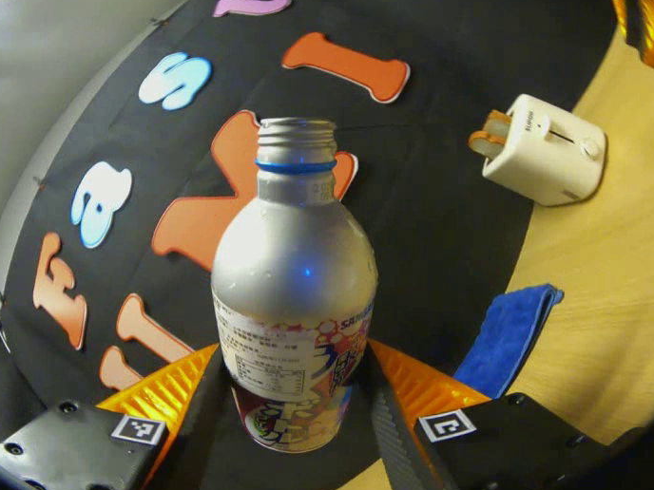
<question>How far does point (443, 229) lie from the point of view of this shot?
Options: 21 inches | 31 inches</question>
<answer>21 inches</answer>
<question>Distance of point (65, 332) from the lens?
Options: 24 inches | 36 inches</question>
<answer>24 inches</answer>
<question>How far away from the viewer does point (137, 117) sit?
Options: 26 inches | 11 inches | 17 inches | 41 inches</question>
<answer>26 inches</answer>
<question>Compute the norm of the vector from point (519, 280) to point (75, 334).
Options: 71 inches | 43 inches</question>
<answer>43 inches</answer>
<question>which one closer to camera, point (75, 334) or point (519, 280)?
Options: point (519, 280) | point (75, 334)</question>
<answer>point (519, 280)</answer>
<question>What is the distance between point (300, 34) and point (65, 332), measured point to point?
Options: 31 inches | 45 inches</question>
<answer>45 inches</answer>
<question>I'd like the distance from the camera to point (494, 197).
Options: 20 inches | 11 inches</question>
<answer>20 inches</answer>
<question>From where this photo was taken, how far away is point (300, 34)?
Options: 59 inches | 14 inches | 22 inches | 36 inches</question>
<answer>22 inches</answer>
